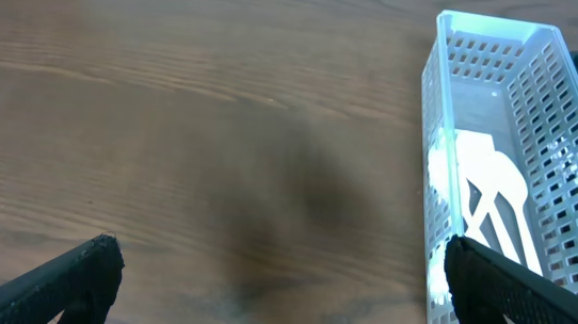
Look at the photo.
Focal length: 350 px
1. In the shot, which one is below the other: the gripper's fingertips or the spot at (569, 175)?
the gripper's fingertips
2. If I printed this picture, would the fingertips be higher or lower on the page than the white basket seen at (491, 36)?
lower
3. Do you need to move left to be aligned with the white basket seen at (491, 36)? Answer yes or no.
no
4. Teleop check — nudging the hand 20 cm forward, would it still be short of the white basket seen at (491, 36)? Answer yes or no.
yes
